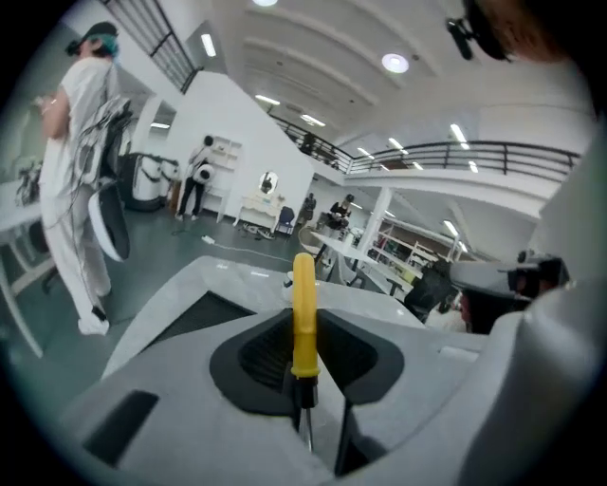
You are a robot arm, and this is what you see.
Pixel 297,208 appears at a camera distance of 13.0 feet.
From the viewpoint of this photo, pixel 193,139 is 7.9 feet away.
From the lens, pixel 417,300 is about 4.5 feet away.
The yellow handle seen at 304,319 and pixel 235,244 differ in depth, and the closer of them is the yellow handle seen at 304,319.
